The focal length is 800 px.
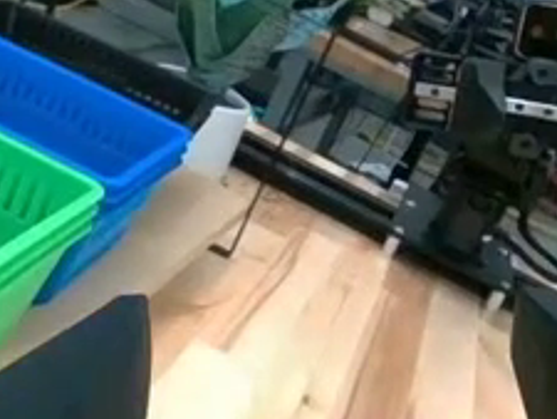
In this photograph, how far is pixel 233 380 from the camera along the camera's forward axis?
455 millimetres

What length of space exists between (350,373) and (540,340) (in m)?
0.43

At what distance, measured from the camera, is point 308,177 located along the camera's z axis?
32.75 inches

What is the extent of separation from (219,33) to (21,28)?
0.576 ft

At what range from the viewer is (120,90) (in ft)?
1.80

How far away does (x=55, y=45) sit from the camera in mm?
550

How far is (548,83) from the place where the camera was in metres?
0.59

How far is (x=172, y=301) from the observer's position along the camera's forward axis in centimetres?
50.7

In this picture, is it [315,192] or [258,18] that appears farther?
[315,192]

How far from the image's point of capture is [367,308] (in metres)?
0.63

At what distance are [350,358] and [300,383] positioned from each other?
0.07 m

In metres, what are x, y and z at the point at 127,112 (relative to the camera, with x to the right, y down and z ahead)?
(-0.078, -0.050, 0.413)

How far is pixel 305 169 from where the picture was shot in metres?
0.84

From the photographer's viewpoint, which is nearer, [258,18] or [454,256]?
[258,18]

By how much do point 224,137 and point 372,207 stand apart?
20.5 cm

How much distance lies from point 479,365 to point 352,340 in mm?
118

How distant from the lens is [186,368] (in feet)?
1.47

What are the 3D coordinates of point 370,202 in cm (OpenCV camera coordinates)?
(9.4, -0.8, 83.5)

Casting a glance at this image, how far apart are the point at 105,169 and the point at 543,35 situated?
13.86 inches

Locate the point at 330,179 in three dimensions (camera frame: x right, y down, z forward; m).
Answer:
(0.054, -0.032, 0.843)
